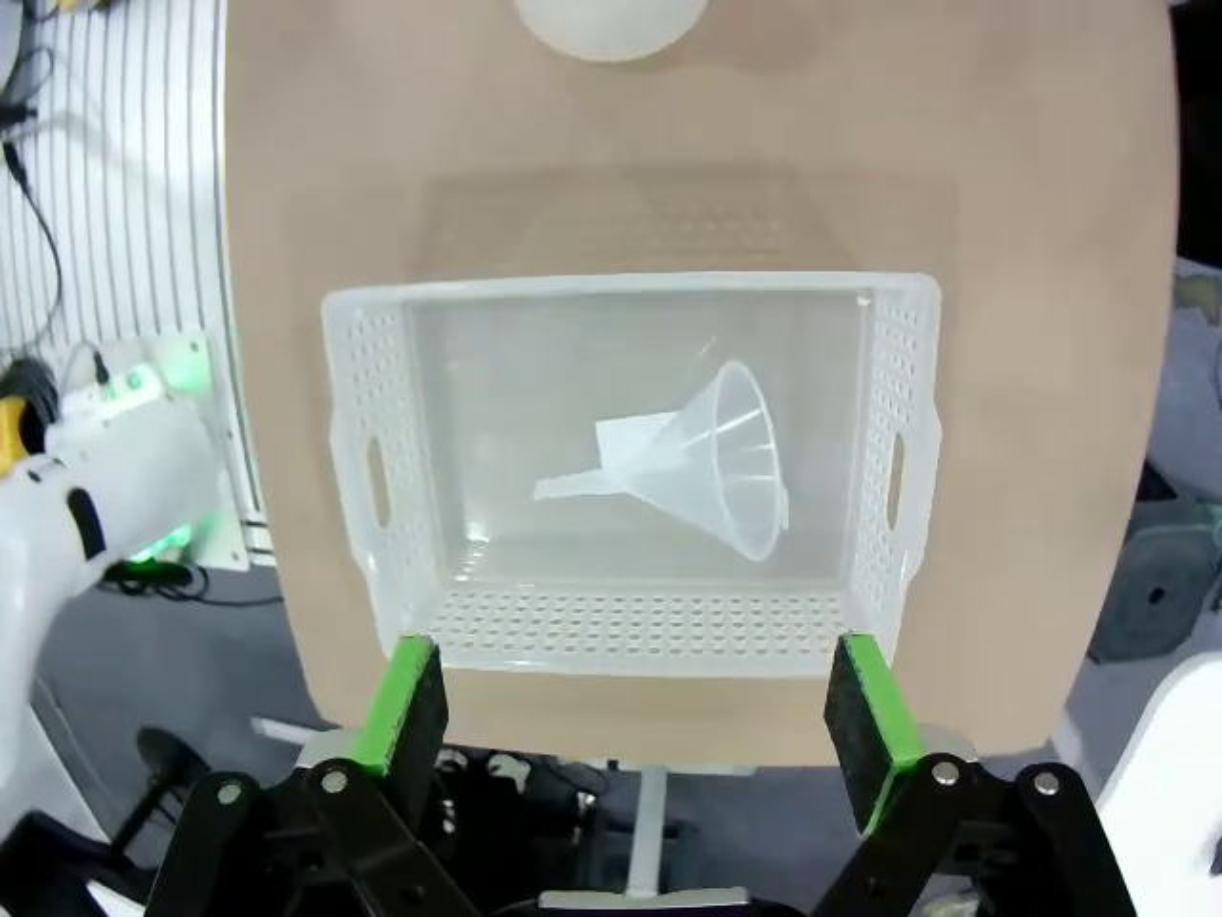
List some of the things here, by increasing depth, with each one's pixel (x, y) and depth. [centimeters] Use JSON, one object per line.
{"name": "clear plastic funnel", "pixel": [711, 465], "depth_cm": 39.6}
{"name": "white paper piece", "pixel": [621, 442], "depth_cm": 39.7}
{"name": "white plastic basket", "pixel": [453, 400], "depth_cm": 39.7}

